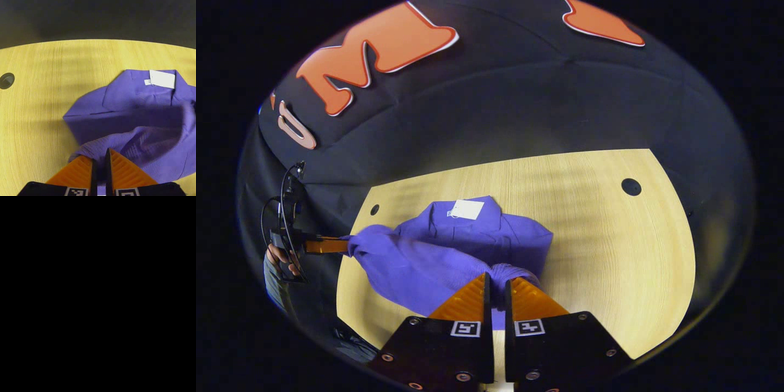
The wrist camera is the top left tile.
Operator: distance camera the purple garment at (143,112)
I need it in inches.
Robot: 12.5 inches
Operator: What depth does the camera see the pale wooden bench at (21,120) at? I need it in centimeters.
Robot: 29.6 centimeters
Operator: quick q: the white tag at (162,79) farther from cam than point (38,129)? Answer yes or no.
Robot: Yes
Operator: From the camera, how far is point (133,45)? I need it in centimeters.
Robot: 39.6 centimeters
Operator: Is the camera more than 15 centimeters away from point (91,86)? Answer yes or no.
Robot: Yes
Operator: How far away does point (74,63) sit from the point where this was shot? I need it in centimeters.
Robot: 35.6 centimeters
